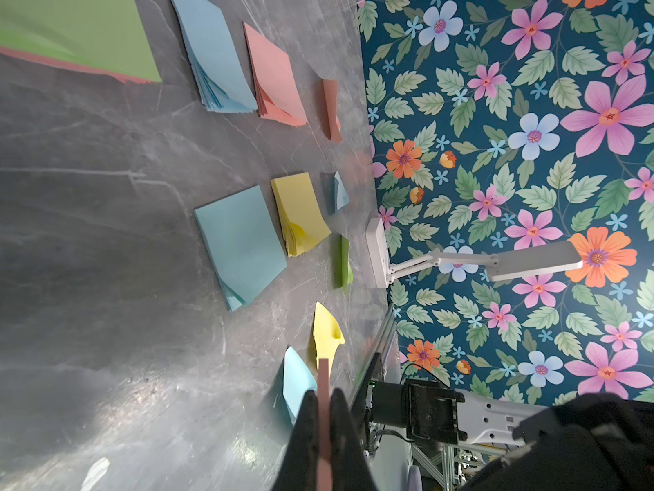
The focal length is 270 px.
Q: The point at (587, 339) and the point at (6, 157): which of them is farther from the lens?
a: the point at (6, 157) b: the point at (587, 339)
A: b
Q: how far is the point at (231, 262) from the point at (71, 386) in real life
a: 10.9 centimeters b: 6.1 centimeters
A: a
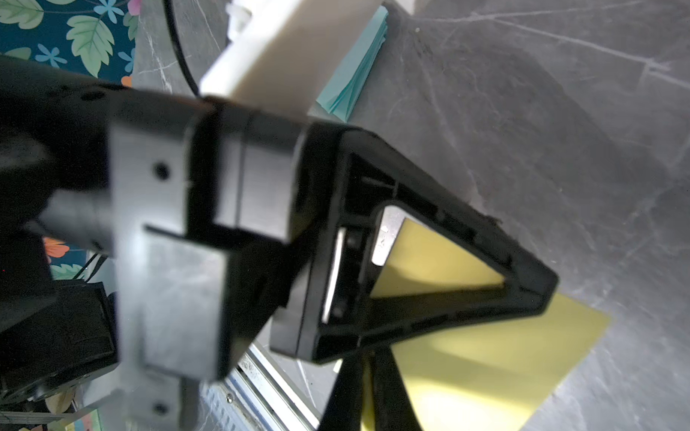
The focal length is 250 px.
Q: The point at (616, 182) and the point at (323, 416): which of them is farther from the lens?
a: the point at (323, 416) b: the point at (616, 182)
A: b
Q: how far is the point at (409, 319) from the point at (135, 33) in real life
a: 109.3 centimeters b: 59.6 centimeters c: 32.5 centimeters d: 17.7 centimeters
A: b
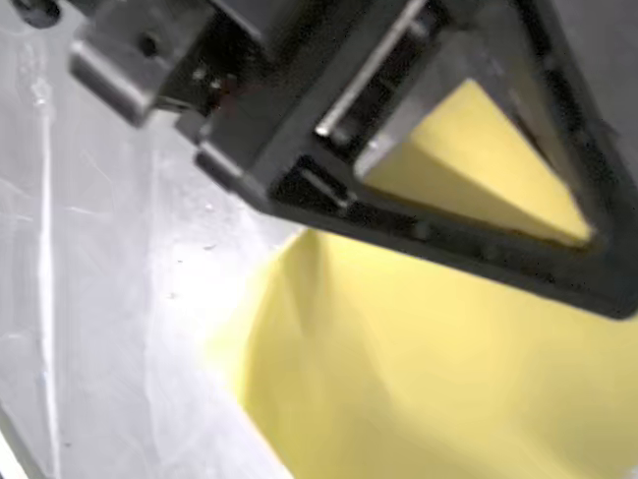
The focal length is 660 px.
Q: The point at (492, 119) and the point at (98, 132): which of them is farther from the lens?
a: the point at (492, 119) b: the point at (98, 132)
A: b
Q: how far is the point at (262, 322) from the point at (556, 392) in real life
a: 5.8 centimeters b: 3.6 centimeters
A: a
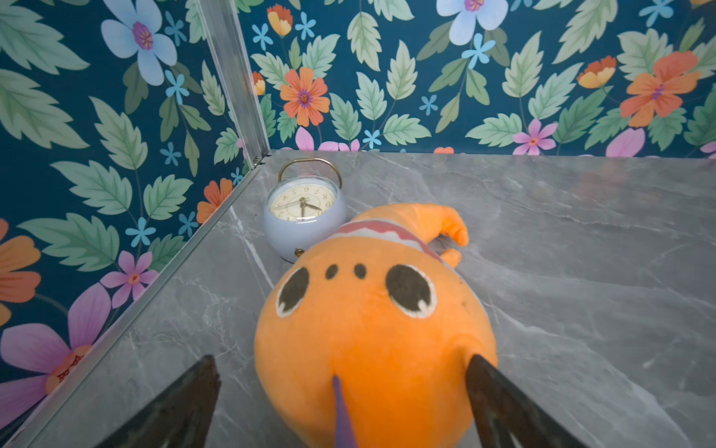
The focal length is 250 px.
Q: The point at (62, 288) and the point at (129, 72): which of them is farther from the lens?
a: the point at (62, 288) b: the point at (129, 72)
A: b
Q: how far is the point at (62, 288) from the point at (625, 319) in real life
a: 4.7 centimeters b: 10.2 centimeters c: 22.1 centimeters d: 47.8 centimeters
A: d
